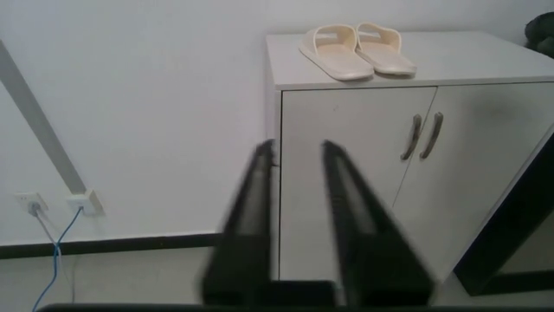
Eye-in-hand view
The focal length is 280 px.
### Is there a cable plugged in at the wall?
Yes, there is.

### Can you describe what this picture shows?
A pair of cream slippers sits on top of a white two-door cabinet against a white wall, with cables at wall outlets on the left and a blurry dark gripper in the foreground.

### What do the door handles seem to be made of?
Metal

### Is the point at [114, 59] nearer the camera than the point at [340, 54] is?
no

